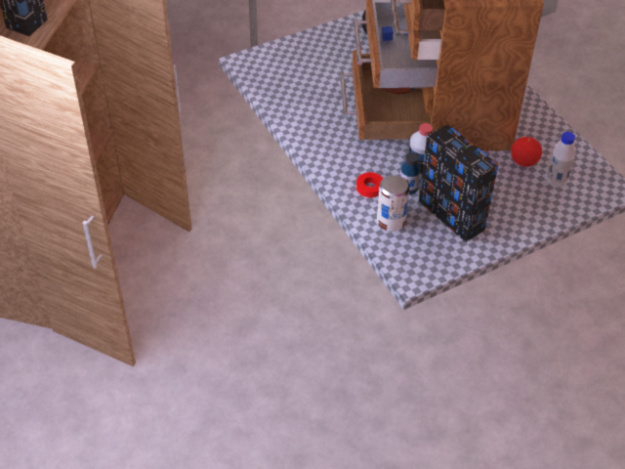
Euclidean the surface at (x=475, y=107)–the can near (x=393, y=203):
0.34 metres
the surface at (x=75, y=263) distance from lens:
2.68 metres
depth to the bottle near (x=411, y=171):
2.39 metres
